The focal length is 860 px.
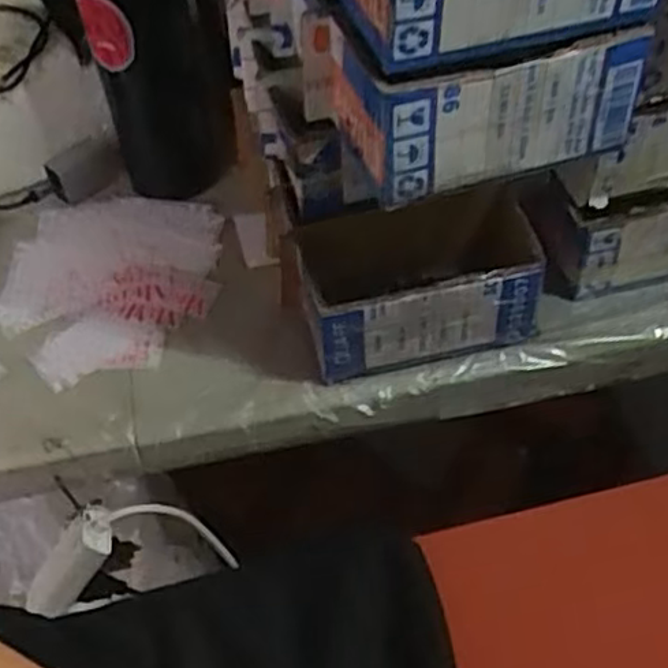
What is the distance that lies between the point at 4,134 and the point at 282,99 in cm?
27.6

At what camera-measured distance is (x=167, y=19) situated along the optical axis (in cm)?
67.2

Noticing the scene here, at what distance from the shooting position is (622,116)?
1.586 ft

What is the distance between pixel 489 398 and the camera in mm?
622

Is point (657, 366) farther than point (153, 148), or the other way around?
point (153, 148)

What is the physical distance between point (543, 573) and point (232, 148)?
1.750 feet

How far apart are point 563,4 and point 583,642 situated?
11.58 inches

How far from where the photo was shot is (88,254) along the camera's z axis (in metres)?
0.71

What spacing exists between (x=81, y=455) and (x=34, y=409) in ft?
0.17

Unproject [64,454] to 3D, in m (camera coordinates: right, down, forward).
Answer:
(-0.186, 0.083, 0.586)

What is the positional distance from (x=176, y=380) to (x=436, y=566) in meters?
0.30

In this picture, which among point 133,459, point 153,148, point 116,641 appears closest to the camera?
point 116,641

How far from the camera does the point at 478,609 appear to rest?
345 millimetres

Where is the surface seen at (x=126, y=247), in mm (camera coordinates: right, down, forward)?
(-169, -70, 699)

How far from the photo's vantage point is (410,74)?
0.43 meters

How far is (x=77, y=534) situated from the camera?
2.073ft

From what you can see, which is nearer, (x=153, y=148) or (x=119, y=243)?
(x=119, y=243)

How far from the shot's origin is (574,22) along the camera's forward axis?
1.420 feet

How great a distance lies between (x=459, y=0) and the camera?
1.320 feet

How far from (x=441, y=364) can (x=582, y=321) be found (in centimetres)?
11.2

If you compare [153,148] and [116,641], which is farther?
[153,148]

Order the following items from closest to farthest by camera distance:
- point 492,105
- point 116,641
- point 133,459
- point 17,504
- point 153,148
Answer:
point 116,641 < point 492,105 < point 133,459 < point 153,148 < point 17,504

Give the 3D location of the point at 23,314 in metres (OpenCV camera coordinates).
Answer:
(-0.246, -0.015, 0.676)
